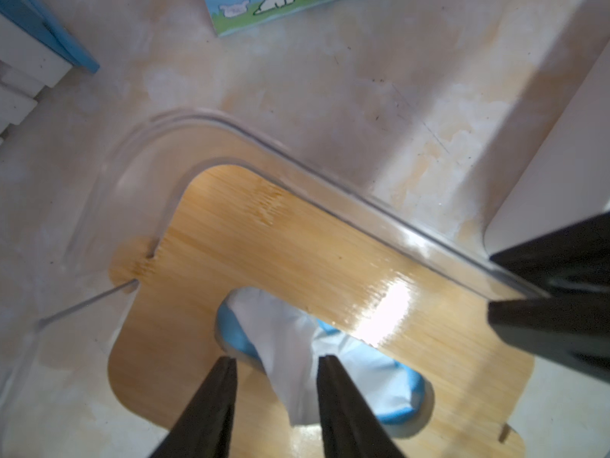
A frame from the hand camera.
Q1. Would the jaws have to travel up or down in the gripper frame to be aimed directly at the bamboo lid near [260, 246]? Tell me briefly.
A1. Move the gripper up.

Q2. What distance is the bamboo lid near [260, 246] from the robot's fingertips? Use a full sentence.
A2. The bamboo lid near [260, 246] is located 4.4 cm from the end effector's fingertips.

